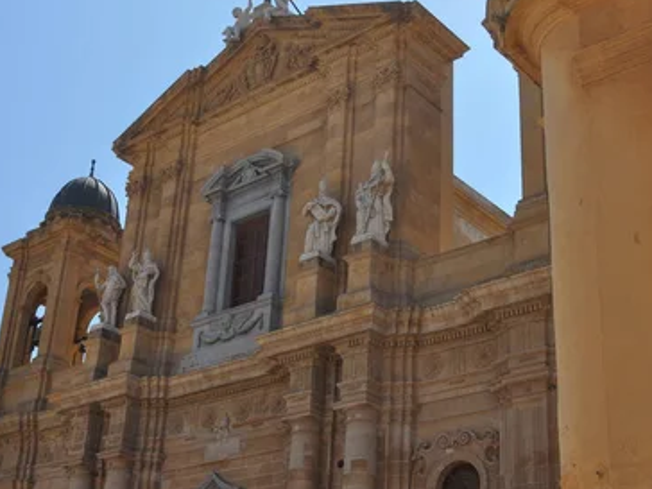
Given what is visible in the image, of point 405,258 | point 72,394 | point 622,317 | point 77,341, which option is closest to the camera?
point 622,317

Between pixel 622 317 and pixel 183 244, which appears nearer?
pixel 622 317

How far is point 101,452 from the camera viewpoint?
18.3 m

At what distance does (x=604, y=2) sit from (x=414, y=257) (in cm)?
938

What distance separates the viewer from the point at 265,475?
645 inches

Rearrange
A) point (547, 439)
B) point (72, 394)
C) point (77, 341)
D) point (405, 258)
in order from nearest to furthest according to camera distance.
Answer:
point (547, 439) → point (405, 258) → point (72, 394) → point (77, 341)

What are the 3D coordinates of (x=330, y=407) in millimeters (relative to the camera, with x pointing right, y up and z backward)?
(63, -2318, -15706)

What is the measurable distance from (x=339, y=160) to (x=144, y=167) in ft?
18.0

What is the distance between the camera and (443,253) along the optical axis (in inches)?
630

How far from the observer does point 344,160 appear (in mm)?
17746

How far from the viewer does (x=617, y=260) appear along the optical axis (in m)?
6.42

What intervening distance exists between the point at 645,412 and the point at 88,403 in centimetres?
1443

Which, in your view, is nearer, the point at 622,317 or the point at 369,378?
the point at 622,317

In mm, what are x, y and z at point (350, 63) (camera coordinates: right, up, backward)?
(403, 3037, -18631)

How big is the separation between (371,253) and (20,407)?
9831 mm

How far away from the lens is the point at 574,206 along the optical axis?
679 centimetres

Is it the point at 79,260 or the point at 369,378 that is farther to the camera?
the point at 79,260

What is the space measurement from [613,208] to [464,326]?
843 cm

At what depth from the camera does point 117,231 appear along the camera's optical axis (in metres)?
25.0

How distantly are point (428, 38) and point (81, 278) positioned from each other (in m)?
10.1

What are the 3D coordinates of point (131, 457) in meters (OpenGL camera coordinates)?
(-3.20, -3.51, -18.07)

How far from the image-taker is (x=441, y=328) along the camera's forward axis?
15075 mm

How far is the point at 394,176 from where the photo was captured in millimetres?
16943
